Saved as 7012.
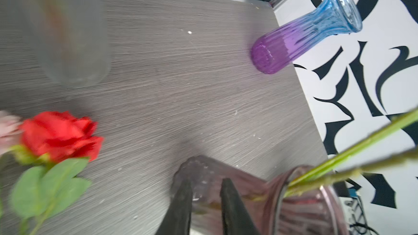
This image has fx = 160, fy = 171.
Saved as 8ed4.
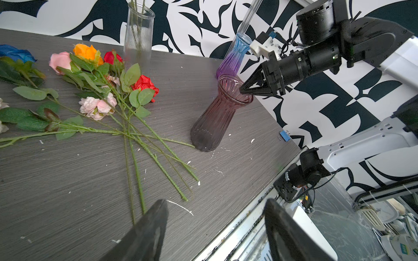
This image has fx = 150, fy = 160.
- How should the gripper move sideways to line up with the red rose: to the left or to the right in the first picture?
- Left
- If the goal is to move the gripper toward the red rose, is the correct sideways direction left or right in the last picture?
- Left
